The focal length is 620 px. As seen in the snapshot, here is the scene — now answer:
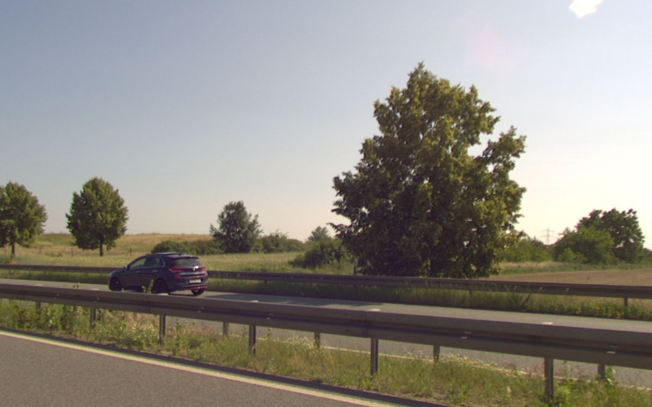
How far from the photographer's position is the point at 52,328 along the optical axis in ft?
34.3

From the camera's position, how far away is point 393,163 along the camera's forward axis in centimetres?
2287

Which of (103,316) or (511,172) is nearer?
(103,316)

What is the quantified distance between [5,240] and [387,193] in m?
46.2

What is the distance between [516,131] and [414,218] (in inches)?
176

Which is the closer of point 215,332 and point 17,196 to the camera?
point 215,332

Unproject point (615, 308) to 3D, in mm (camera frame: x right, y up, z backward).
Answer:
(7120, -2542, -15833)

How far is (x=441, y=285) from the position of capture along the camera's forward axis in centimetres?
1856

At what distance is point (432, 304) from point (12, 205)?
51.2 meters

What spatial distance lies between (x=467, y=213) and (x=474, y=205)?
537 millimetres

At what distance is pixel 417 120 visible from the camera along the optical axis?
71.4ft

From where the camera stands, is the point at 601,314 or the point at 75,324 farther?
the point at 601,314

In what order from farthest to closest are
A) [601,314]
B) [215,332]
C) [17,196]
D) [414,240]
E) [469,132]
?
[17,196] → [469,132] → [414,240] → [601,314] → [215,332]

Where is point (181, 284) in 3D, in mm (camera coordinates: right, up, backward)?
(-4688, -2573, -19950)

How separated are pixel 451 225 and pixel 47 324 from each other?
1439cm

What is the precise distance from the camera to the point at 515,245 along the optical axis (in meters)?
21.4

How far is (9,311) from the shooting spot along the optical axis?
43.5ft

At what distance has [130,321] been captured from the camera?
10703 mm

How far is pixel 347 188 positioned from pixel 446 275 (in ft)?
15.0

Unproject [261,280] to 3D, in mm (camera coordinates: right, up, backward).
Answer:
(-2353, -2751, -22671)

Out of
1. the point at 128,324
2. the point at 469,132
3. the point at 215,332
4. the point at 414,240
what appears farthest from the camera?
the point at 469,132

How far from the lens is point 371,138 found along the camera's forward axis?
23051 millimetres

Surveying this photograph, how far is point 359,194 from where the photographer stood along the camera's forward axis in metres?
22.7
